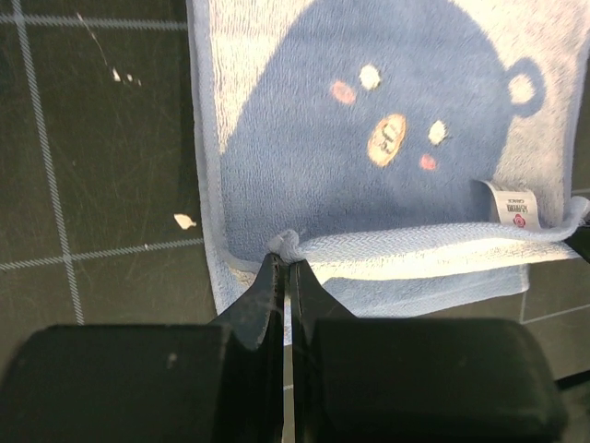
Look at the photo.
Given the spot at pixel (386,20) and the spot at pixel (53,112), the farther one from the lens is the spot at pixel (386,20).
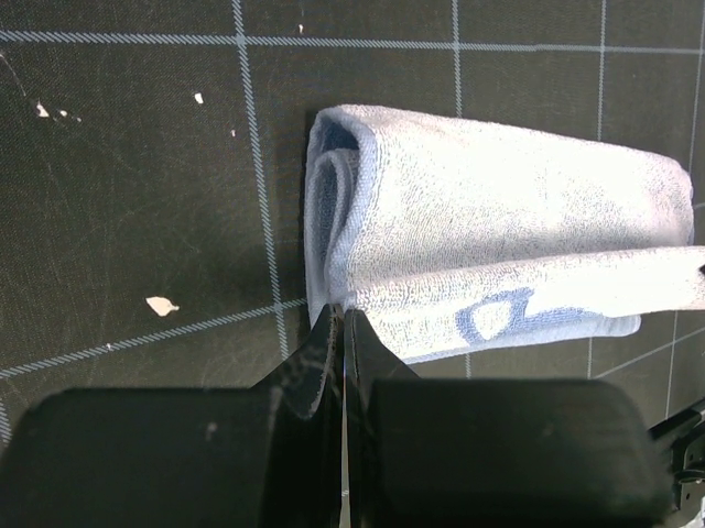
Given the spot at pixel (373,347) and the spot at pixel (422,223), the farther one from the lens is the spot at pixel (422,223).
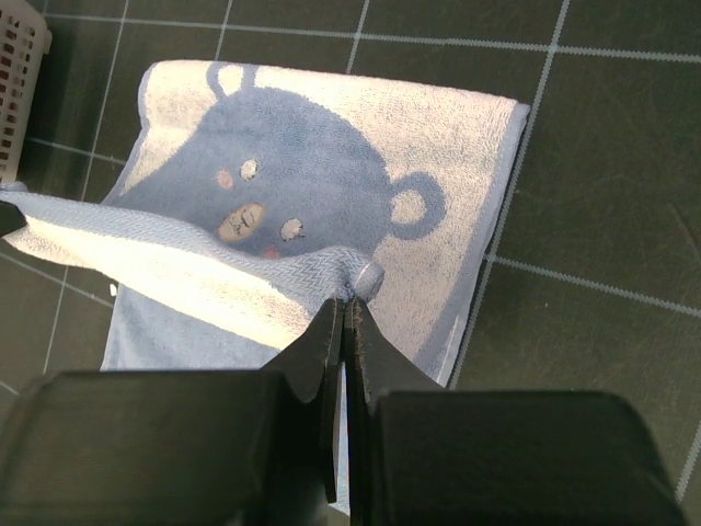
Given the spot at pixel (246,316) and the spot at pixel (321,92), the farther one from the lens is the spot at pixel (321,92).
